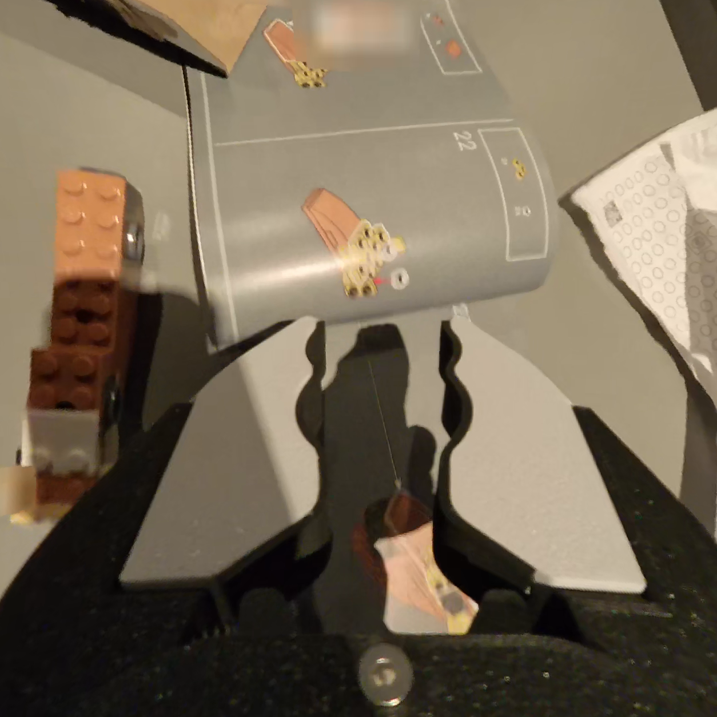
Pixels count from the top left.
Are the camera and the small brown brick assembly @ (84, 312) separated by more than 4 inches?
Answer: yes
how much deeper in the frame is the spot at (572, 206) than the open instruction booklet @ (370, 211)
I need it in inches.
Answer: 2.7 inches
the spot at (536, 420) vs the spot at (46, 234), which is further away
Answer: the spot at (46, 234)
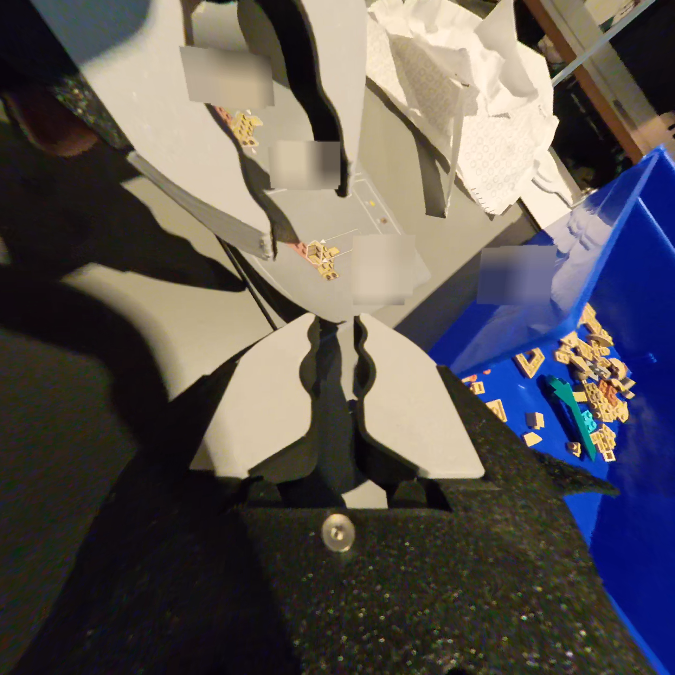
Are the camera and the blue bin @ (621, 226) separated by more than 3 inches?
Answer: yes
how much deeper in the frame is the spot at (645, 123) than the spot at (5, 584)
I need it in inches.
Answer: 44.7 inches
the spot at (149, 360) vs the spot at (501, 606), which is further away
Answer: the spot at (149, 360)
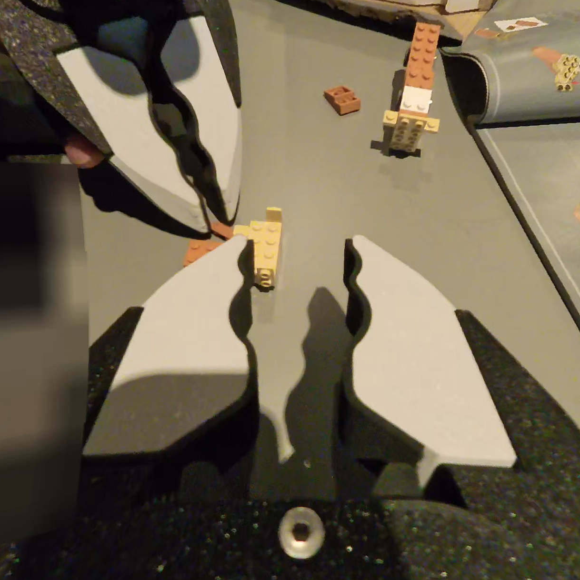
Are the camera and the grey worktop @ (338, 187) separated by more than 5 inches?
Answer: yes
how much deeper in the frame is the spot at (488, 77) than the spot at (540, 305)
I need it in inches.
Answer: 1.4 inches
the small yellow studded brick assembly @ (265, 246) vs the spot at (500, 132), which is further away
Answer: the spot at (500, 132)
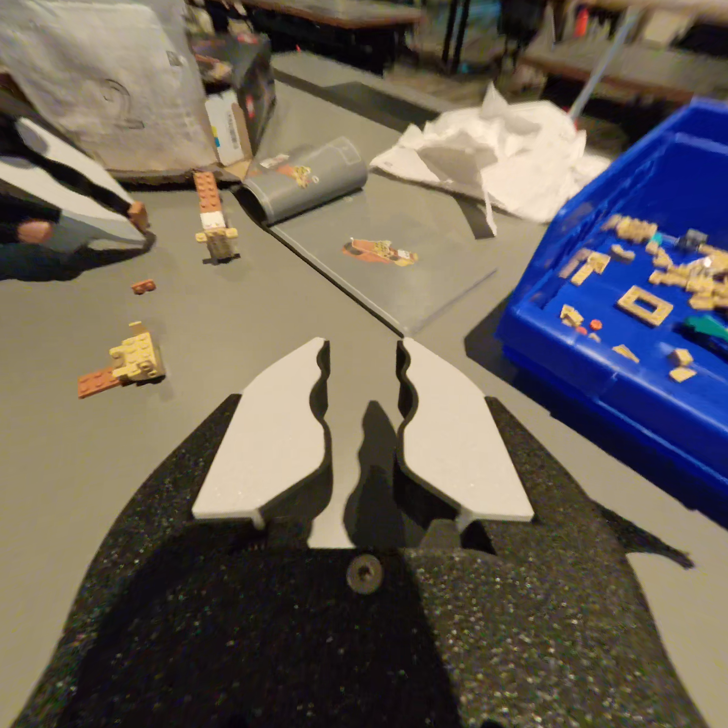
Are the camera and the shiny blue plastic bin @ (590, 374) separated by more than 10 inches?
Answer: no
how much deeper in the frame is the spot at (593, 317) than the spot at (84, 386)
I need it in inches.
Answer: 2.1 inches
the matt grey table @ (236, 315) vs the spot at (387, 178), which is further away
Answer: the spot at (387, 178)
